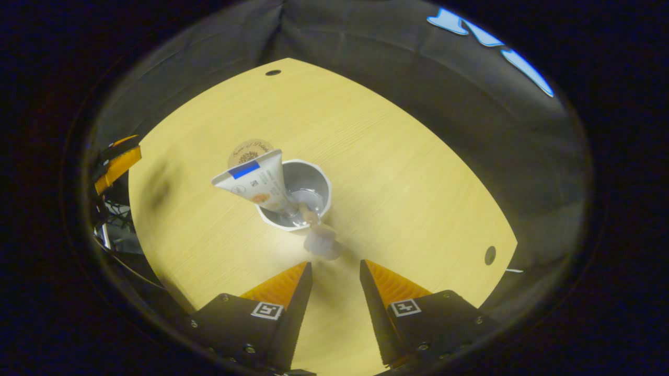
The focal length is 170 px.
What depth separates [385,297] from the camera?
8.7 cm

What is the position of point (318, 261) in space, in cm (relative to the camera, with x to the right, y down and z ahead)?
(-1.5, 9.1, 23.0)

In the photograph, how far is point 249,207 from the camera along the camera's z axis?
0.249 meters

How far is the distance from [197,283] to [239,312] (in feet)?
0.821

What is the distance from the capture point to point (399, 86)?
371mm

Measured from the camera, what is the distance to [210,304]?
61 millimetres

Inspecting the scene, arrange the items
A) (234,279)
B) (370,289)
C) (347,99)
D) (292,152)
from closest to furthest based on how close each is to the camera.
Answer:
1. (370,289)
2. (234,279)
3. (292,152)
4. (347,99)

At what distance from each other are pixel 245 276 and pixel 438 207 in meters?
0.355

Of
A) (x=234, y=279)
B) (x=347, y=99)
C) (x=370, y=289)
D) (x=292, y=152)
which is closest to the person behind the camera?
(x=370, y=289)

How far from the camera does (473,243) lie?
25.9 centimetres

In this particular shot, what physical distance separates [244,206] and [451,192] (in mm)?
389

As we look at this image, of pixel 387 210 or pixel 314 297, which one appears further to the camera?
pixel 387 210

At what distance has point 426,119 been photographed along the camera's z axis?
15.43 inches

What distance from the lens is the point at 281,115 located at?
1.041ft

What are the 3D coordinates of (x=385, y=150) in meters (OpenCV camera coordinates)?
(0.109, -0.120, 0.309)

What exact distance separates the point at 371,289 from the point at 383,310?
36 millimetres

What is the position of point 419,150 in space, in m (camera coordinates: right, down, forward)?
(0.191, -0.131, 0.314)

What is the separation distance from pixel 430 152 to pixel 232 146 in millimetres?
415

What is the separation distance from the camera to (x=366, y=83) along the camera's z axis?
44.9 centimetres

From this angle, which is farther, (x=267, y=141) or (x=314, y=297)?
(x=267, y=141)

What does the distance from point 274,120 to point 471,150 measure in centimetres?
51.1

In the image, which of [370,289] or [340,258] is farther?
[340,258]

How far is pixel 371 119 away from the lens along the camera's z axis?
1.112 feet
